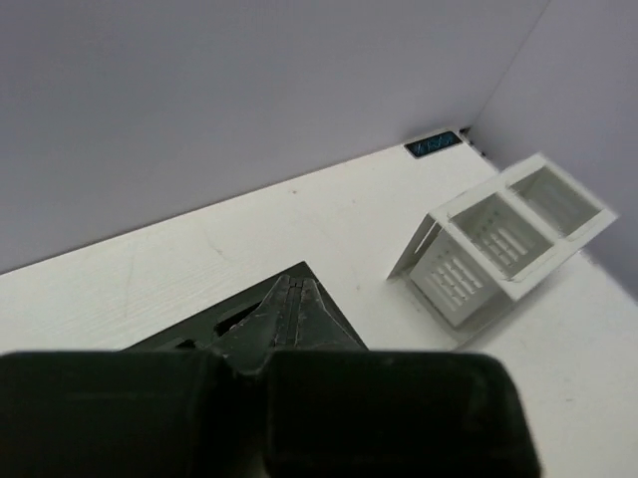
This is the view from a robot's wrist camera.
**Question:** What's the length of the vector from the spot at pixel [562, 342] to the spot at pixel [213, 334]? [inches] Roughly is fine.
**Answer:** Looks like 16 inches.

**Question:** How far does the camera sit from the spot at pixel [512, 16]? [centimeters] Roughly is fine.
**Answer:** 51 centimeters from the camera.

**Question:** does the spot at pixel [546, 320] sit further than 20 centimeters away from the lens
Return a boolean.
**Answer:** True

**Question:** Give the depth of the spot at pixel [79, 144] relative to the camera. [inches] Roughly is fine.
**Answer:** 13 inches or so.

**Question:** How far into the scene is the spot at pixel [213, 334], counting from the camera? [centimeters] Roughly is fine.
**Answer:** Depth: 27 centimeters.

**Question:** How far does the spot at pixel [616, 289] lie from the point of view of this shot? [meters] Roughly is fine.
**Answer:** Roughly 0.52 meters.

